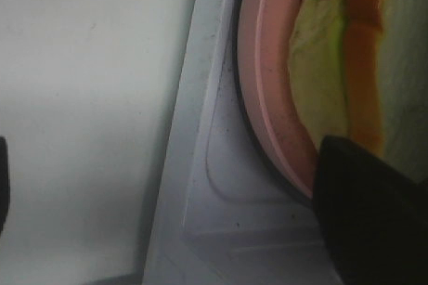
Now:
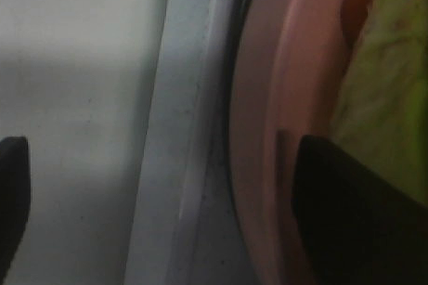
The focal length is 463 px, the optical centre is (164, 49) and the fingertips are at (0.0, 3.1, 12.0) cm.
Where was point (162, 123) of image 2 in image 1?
[195, 44]
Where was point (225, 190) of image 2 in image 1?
[231, 86]
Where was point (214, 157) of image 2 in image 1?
[225, 65]
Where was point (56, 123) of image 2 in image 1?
[129, 48]
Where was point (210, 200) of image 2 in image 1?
[222, 90]
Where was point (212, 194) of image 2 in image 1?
[223, 88]
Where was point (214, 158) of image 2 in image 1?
[225, 66]
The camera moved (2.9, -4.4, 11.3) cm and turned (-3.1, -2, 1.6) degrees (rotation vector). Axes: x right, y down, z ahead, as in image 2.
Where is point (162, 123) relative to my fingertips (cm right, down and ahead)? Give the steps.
Match in image 1: (195, 44)
Lens distortion: small
With the camera's turn undone = (195, 44) rotated by (3.1, 2, -1.6) degrees = (211, 18)
Parallax in y = 18 - 123 = -105 px
Pixels from centre = 18 - 49 = -31 px
Depth = (focal length * move down - pixels from centre * move ahead) / parallax = (463 * (-4.4) - (-31) * 11.3) / (-105) = (-2037.2 - (-350.3)) / (-105) = -1686.9 / (-105) = 16.1 cm
Right of the camera = (x - centre x) * depth / focal length = (162 - 164) * 16.1 / 463 = -0.1 cm
Down from the camera = (y - centre y) * depth / focal length = (123 - 49) * 16.1 / 463 = 2.6 cm
From the fingertips = (right, down, depth) - fingertips = (-0.1, 2.6, 16.1) - (0.0, 3.1, 12.0) = (-0.1, -0.5, 4.1) cm
Between the fingers? no
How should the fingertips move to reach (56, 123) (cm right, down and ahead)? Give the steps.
Match in image 1: (129, 48)
Lens distortion: small
With the camera's turn undone = (129, 48) rotated by (3.1, 2, -1.6) degrees = (145, 24)
Parallax in y = 24 - 123 = -99 px
Pixels from centre = 24 - 49 = -25 px
Depth = (focal length * move down - pixels from centre * move ahead) / parallax = (463 * (-4.4) - (-25) * 11.3) / (-99) = (-2037.2 - (-282.5)) / (-99) = -1754.7 / (-99) = 17.7 cm
Right of the camera = (x - centre x) * depth / focal length = (56 - 164) * 17.7 / 463 = -4.1 cm
Down from the camera = (y - centre y) * depth / focal length = (123 - 49) * 17.7 / 463 = 2.8 cm
From the fingertips = (right, down, depth) - fingertips = (-4.1, 2.8, 17.7) - (0.0, 3.1, 12.0) = (-4.1, -0.3, 5.7) cm
Between the fingers? no
